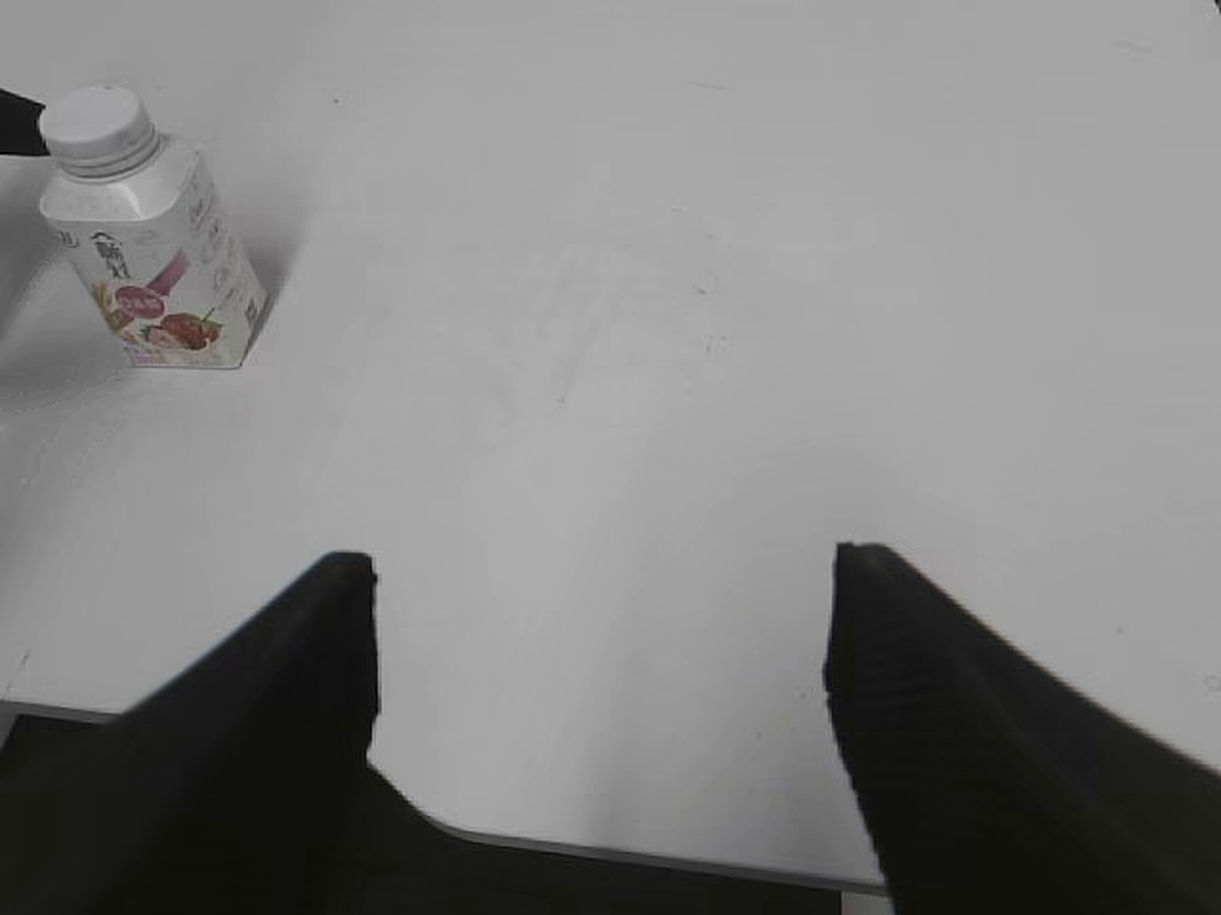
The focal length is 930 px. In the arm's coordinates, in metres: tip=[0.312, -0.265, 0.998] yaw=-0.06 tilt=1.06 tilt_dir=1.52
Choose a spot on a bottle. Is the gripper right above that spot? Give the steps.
Bottle: at (153, 241)
Spot straight below the gripper: (614, 913)
Offset right in the image ≈ -0.182 m
Offset up in the image ≈ 0.239 m
Image right, in the arm's axes = (cos(yaw), sin(yaw)) = (cos(-0.06), sin(-0.06)) = (0.998, -0.060)
Image up, in the arm's axes = (-sin(yaw), cos(yaw)) = (0.060, 0.998)
Move = offset right · image right + offset up · image up = -0.182 · (0.998, -0.060) + 0.239 · (0.060, 0.998) = (-0.167, 0.249) m
Target = tip + move = (0.312, -0.265) + (-0.167, 0.249) = (0.145, -0.016) m
Distance to move = √((-0.167)² + 0.249²) = 0.300 m
Lined up (within 0.02 m)? 0.300 ≥ 0.02, so no
